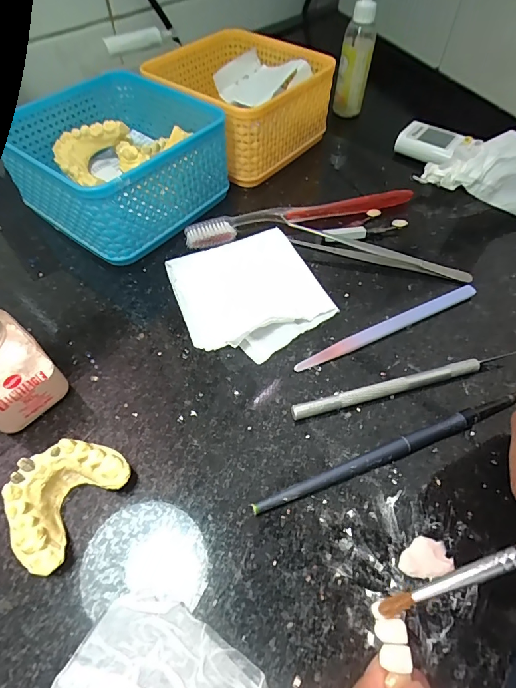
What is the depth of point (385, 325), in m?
0.246
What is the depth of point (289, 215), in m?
0.296
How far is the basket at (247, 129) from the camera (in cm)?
35.5
